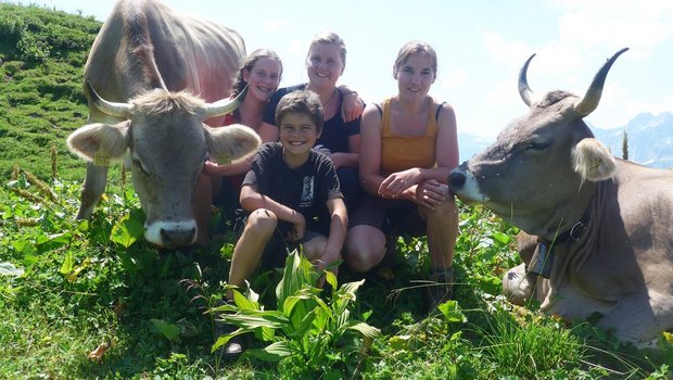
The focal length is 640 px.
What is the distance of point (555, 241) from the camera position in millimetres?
4941

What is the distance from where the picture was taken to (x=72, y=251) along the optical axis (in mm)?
5336

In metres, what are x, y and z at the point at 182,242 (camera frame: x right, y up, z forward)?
(-1.16, -0.40, 4.81)

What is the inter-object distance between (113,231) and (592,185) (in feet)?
12.6

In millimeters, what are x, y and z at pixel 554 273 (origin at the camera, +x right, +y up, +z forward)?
(1682, -642, 4926)

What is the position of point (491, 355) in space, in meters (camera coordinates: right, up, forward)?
(0.96, -1.02, 3.94)

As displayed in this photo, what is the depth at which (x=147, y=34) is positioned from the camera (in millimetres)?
6184

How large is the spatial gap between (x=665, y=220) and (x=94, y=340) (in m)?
4.16

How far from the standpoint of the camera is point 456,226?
479 centimetres

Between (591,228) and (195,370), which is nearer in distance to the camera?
(195,370)

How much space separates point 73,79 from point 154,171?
485 inches

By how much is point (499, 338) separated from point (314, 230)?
167 centimetres

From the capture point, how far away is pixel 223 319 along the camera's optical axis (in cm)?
398

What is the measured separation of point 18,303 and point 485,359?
3.44 metres

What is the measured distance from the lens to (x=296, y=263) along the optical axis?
402 centimetres

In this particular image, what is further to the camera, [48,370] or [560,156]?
[560,156]

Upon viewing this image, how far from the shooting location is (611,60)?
14.8ft

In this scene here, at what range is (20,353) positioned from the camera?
4.23 metres

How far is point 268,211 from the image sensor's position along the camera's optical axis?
4.44 meters

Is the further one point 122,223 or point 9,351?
point 122,223

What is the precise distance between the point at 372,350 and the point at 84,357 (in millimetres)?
1875
